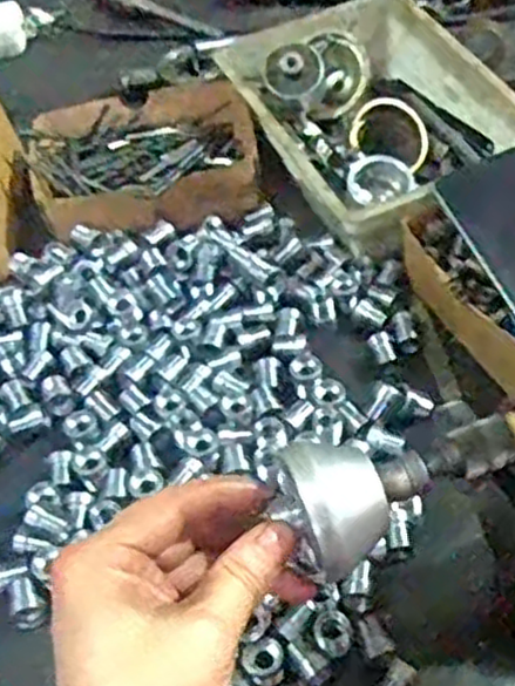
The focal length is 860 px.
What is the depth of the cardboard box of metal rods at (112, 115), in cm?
68.7
